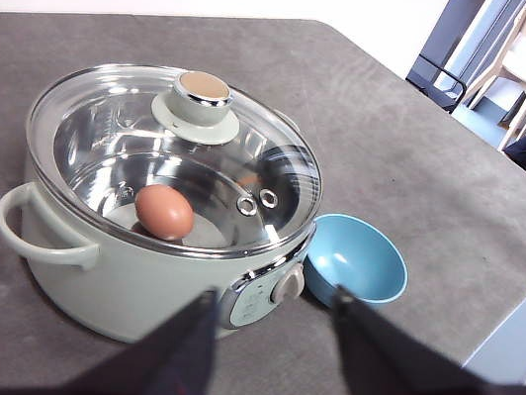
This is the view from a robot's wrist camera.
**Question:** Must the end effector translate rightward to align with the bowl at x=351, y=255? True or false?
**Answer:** True.

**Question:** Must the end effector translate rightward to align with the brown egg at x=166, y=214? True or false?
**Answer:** False.

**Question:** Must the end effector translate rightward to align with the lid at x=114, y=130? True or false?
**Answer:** False.

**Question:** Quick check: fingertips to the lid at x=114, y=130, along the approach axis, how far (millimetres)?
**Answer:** Approx. 299 mm.

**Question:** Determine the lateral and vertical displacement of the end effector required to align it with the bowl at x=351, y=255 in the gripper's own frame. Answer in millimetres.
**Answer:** Right by 87 mm, down by 160 mm.

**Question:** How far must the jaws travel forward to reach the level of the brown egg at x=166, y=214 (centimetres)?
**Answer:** Approx. 25.5 cm.

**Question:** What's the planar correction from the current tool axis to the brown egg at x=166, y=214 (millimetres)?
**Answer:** Left by 97 mm, down by 71 mm.

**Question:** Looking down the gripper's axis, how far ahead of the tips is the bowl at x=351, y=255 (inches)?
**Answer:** Approx. 13.9 in.

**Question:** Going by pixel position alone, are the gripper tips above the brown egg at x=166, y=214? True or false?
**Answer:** False.

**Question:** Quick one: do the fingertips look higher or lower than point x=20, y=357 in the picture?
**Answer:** Higher.

